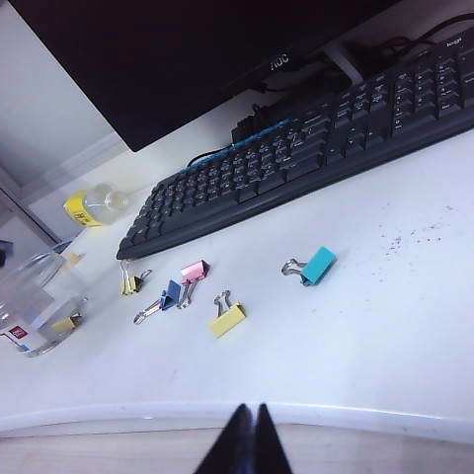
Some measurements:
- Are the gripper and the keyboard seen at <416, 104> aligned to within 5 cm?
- No.
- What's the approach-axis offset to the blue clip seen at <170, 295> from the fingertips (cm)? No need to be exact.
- Roughly 24 cm.
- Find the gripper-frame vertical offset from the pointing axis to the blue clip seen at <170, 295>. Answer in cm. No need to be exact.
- 17 cm down.
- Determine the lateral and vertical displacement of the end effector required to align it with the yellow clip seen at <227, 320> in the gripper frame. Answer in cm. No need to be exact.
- 4 cm to the left, then 14 cm down.
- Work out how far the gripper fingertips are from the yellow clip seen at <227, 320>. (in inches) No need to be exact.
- Roughly 9 in.
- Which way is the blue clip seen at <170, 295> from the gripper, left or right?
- Left.
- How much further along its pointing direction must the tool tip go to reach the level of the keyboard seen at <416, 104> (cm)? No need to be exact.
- Roughly 32 cm.
